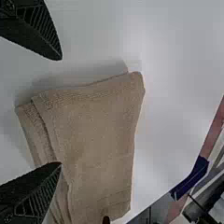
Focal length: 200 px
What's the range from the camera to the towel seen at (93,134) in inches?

13.5 inches

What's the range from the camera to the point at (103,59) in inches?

11.2 inches

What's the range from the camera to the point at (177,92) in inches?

17.2 inches

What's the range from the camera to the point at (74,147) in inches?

13.1 inches

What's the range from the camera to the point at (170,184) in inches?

31.6 inches

